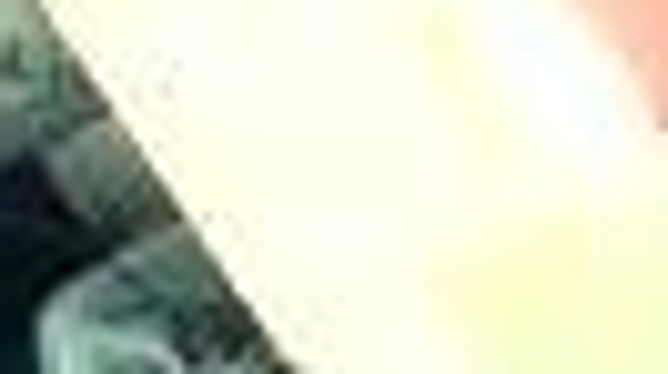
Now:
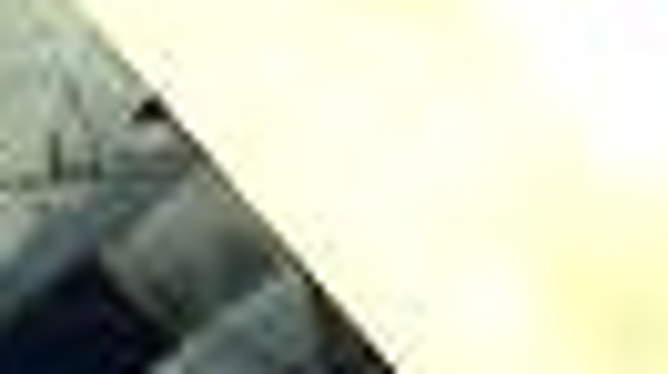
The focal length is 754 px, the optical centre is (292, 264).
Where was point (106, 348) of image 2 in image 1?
[25, 255]
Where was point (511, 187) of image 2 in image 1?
[365, 107]
